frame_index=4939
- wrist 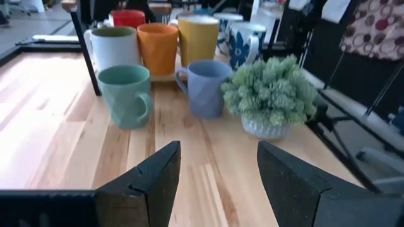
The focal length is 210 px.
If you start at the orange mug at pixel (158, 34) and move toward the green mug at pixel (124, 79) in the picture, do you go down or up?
Down.

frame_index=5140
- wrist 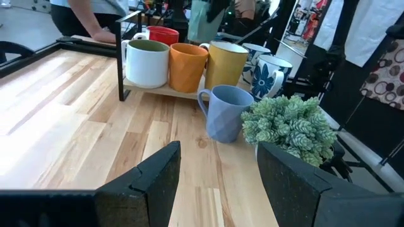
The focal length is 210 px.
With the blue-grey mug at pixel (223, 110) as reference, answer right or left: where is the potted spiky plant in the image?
Right.

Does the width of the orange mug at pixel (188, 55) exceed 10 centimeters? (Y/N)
N.

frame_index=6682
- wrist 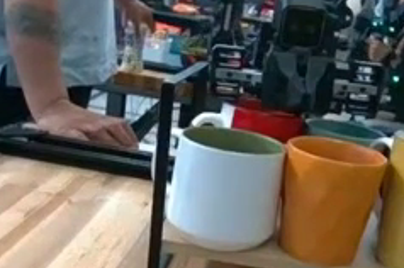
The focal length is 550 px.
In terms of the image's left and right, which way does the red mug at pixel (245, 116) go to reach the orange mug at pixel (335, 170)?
Right.

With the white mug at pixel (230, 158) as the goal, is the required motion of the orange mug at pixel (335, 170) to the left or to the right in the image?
Left.

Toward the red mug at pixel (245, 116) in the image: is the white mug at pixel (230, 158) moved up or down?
Up.

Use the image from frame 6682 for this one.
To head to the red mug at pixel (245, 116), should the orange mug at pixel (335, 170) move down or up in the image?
Up.

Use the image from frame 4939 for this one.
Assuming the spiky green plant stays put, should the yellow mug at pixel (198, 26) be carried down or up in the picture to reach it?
Down.

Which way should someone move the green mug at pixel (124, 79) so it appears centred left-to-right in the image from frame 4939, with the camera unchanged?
Right.

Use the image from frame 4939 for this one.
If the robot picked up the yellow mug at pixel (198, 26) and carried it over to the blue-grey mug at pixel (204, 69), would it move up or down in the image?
Down.

